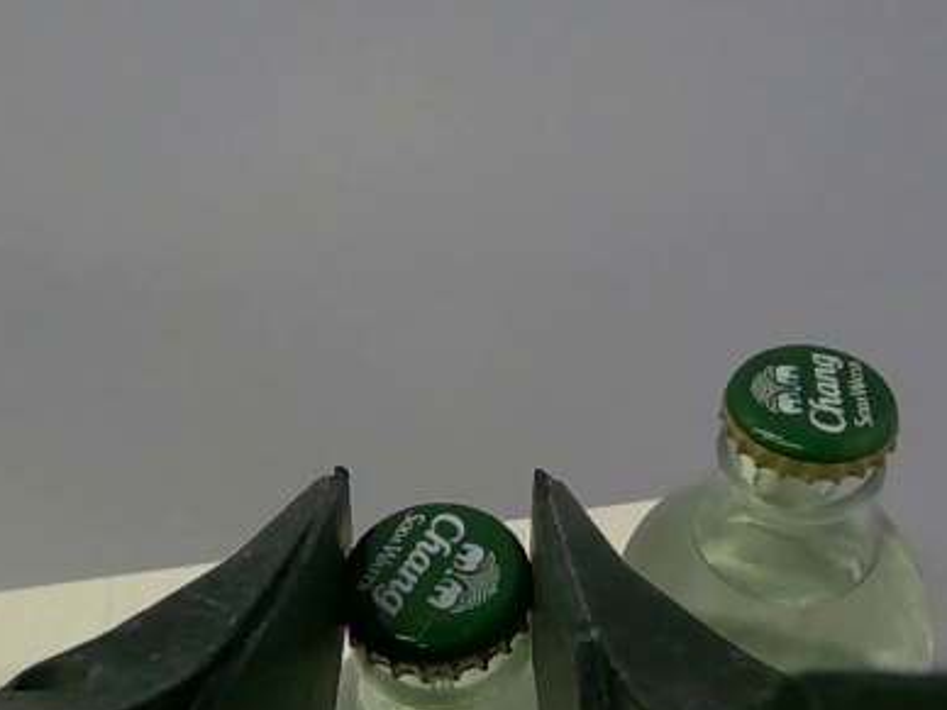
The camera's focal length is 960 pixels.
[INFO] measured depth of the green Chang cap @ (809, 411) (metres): 0.15
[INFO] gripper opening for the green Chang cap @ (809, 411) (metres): 0.03
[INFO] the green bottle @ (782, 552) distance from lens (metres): 0.17
